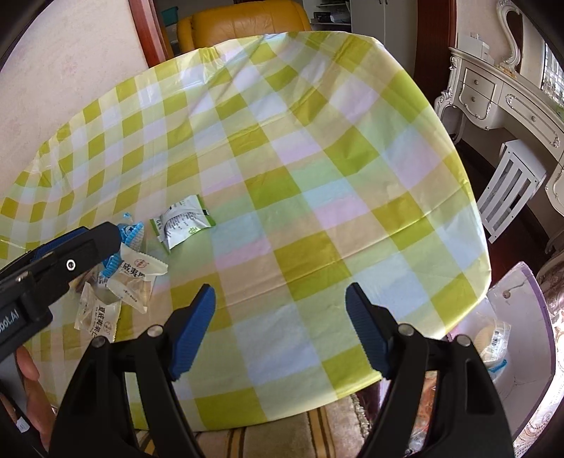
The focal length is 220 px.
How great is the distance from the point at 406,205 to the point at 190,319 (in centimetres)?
23.3

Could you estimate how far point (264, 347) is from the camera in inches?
6.24

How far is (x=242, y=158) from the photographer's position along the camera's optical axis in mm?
295

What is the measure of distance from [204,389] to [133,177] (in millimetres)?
366

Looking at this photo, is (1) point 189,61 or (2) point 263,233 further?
(1) point 189,61

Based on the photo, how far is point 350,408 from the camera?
133mm

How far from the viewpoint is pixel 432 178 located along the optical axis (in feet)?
0.633

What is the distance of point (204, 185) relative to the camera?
27.8cm

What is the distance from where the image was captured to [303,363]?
0.147 meters

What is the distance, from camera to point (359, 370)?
13.7 centimetres

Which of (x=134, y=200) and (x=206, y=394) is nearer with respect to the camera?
(x=206, y=394)

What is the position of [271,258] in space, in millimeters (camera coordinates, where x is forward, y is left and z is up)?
(204, 9, -25)

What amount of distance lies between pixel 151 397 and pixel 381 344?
80 millimetres

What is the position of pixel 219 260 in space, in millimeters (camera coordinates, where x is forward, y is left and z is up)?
(210, 61, -28)

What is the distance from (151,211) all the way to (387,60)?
1.235 feet

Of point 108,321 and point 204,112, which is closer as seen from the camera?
point 108,321

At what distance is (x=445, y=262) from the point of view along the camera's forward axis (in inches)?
6.86
